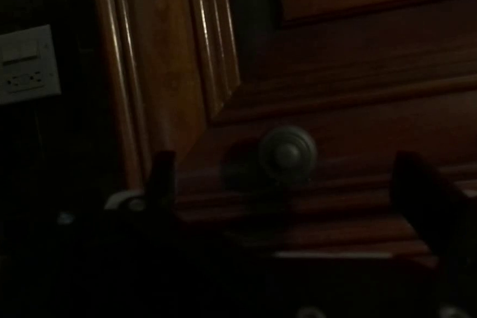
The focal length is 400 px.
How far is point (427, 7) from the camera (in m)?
0.20
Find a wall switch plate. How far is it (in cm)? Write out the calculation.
Location: (24, 63)
Endpoints: (17, 31), (30, 99)
Size in pixels = √((30 - 17)² + (99 - 31)²) = 69 px
Actual size ≈ 11.2 cm
Depth = focal length · actual size / size in pixels = 400 · 11.2 / 69 = 64.9 cm
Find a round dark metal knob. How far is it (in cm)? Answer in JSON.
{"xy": [288, 154], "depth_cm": 18.5}
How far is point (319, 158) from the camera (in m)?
0.21
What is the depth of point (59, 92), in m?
0.65
